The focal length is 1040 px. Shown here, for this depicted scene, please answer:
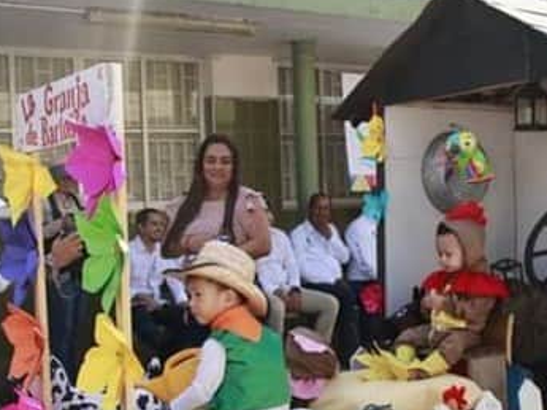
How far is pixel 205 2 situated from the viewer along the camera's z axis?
7.63 meters

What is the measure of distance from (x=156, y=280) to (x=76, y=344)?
82 cm

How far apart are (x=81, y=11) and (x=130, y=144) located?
7.47 feet

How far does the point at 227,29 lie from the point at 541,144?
11.8ft

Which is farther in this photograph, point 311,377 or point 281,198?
point 281,198

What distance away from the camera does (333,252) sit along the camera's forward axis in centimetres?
921

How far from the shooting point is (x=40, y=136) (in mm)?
4190

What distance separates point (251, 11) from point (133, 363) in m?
5.10

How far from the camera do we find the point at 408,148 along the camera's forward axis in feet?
18.3

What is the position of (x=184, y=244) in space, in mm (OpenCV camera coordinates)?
(-456, 207, 5463)

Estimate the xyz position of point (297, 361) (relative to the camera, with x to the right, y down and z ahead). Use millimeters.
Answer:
(107, 709, 4693)

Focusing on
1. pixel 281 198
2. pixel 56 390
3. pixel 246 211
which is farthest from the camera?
pixel 281 198

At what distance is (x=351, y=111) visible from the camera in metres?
5.59

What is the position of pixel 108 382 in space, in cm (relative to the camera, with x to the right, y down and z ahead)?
(-53, 57, 339)

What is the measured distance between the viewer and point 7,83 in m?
9.40

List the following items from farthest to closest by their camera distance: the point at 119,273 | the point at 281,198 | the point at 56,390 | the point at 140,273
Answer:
the point at 281,198 → the point at 140,273 → the point at 56,390 → the point at 119,273

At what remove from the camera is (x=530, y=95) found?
5.58 metres

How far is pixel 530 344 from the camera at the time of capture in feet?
16.4

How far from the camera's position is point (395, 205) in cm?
555

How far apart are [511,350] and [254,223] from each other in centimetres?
150

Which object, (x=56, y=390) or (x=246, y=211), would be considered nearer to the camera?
(x=56, y=390)

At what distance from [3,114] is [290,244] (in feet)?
9.21

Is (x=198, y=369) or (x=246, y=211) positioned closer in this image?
(x=198, y=369)
